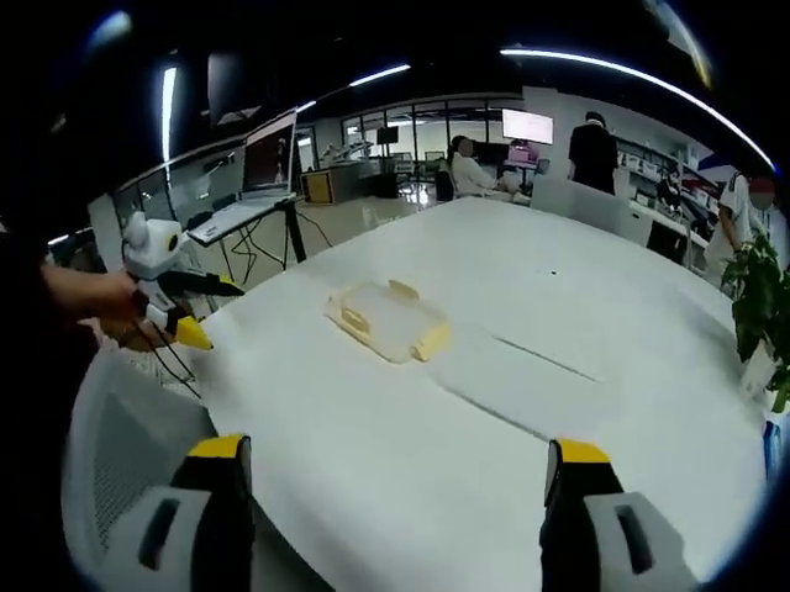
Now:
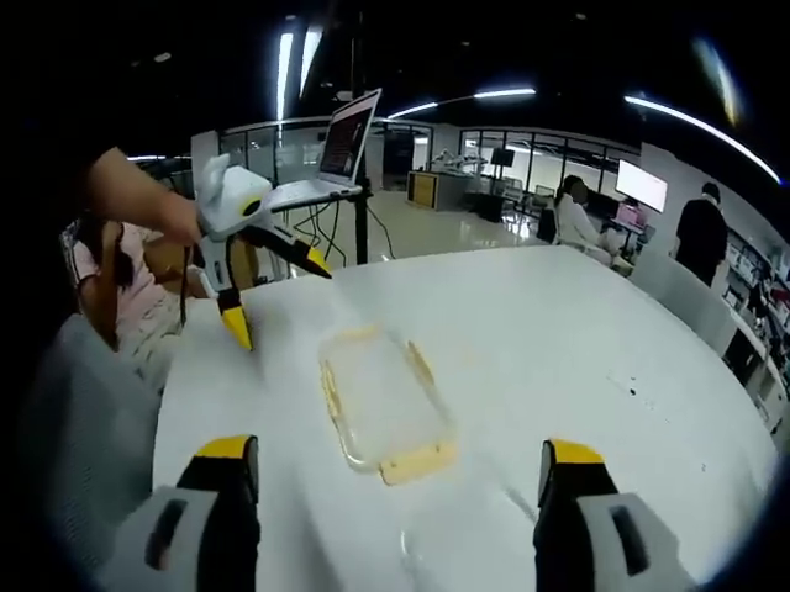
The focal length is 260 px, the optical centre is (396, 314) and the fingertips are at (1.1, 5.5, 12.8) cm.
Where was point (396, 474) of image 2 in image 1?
[426, 350]
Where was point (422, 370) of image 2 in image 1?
[407, 294]
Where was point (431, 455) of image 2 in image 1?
[439, 334]
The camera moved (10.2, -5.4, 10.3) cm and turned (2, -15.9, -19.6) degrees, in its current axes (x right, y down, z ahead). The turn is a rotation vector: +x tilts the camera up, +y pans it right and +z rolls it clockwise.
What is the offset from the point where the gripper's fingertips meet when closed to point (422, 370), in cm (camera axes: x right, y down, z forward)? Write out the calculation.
Match in image 1: (407, 294)
Lens distortion: small
Without the rotation = (407, 294) rotated by (-2, 15.9, 19.6) degrees = (486, 320)
Shift in x = 486 − 422 = 64 px
Pixels from centre = 486 − 396 = 90 px
Depth = (focal length × move right − pixels from centre × move ahead) / shift = (260 × 10.2 − 90 × 10.3) / 64 = (2652 − 927) / 64 = 1725 / 64 = 27.0 cm
Right of the camera = (x − centre x) × depth / focal length = (422 − 396) × 27.0 / 260 = 2.7 cm
Down from the camera = (y − centre y) × depth / focal length = (370 − 314) × 27.0 / 260 = 5.8 cm
Offset = (right, down, depth) − fingertips = (2.7, 5.8, 27.0) − (1.1, 5.5, 12.8) = (1.6, 0.3, 14.2) cm
Between the fingers? no
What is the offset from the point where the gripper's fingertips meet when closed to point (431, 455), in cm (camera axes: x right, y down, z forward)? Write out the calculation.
Match in image 1: (439, 334)
Lens distortion: too large to triangulate
Depth by eye ≈ 20.3 cm
Right of the camera ≈ 3.0 cm
Down from the camera ≈ 12.4 cm
Offset = (right, down, depth) − fingertips = (3.0, 12.4, 20.3) − (1.1, 5.5, 12.8) = (1.9, 6.9, 7.5) cm
Between the fingers? no
